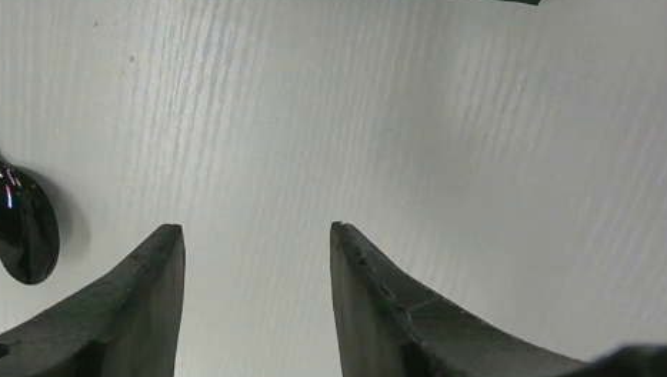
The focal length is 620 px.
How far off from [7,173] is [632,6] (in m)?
0.262

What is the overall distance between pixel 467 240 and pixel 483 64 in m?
0.070

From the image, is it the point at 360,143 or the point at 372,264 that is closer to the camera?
the point at 372,264

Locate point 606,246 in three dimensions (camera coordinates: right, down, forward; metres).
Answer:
(0.103, 0.022, 0.251)

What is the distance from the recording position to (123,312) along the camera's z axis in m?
0.088

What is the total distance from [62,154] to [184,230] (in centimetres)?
6.6

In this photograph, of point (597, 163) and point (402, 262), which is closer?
point (597, 163)

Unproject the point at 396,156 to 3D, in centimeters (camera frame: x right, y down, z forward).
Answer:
(2.4, -1.3, 25.0)

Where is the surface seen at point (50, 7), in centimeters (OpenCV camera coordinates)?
(-12.0, -7.7, 24.7)

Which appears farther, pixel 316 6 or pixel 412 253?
pixel 412 253

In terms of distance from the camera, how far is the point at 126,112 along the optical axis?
25.8 centimetres

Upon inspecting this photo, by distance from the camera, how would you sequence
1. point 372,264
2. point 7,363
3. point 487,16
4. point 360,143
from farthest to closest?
1. point 360,143
2. point 487,16
3. point 372,264
4. point 7,363

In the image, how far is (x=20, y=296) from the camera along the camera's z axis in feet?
0.975

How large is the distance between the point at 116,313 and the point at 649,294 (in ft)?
0.746

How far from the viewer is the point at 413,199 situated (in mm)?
254

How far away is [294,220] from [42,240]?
0.377ft

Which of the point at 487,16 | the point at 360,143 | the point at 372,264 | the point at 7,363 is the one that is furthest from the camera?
the point at 360,143

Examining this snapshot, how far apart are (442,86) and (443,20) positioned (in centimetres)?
2.4

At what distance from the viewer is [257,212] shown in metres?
0.265

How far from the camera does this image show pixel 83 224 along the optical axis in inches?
10.98

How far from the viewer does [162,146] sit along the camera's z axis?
261mm

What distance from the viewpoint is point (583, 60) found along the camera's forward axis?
0.229m

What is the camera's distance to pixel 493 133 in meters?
0.242
